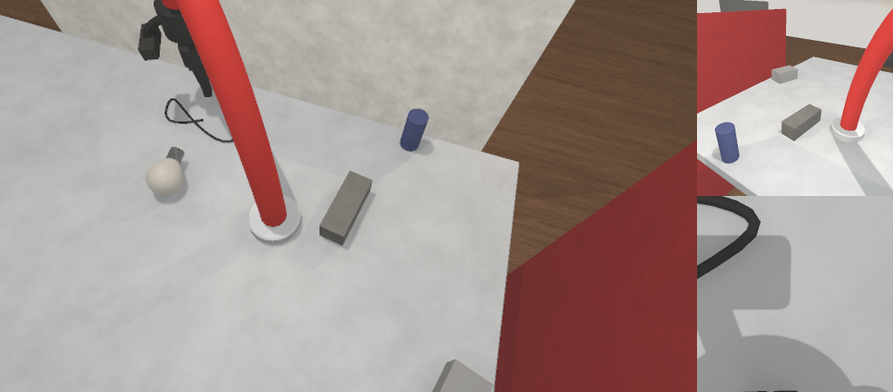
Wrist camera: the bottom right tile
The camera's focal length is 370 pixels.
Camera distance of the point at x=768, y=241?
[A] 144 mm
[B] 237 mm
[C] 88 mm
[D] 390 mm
[A]
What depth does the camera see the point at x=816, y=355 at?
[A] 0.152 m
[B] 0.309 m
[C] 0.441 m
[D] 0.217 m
[A]
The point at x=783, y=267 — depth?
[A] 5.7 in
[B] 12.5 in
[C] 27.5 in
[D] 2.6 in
[A]
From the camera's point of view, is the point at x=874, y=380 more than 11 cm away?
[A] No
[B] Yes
[B]
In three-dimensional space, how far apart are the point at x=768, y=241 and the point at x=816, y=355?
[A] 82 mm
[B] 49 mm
[B]
